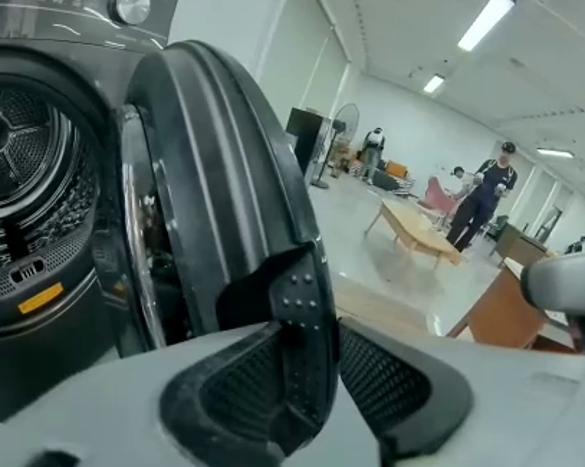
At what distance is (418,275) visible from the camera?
203.2 centimetres

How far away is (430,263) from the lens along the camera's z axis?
236.5cm

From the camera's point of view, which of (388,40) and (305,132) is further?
(388,40)

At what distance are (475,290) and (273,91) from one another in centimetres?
340.4

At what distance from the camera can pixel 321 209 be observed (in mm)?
2737

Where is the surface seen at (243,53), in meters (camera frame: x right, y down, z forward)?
(-0.399, -1.398, 1.364)

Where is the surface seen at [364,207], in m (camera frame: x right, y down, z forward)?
(1.174, -0.418, 3.408)

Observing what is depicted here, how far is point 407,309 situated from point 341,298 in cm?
57.0

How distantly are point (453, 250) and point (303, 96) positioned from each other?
2967 millimetres

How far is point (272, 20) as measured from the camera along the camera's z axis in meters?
1.365

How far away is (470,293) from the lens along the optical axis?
202.6cm

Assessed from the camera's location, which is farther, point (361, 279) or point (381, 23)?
point (381, 23)

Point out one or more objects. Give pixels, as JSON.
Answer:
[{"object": "door", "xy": [293, 298]}]

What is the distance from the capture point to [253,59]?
149.4 cm

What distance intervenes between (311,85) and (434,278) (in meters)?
3.283

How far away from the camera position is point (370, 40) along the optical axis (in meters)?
3.157

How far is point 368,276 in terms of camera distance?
1748 millimetres

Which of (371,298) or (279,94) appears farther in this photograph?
(279,94)
